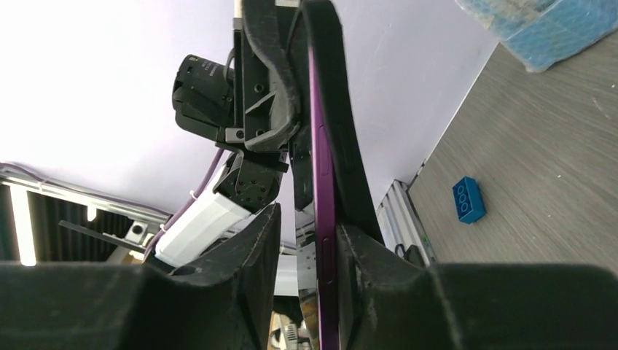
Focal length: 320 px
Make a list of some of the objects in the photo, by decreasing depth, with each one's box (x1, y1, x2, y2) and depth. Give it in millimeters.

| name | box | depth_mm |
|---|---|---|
| blue toy brick | [453, 176, 485, 224] | 456 |
| blue plastic package | [456, 0, 618, 72] | 364 |

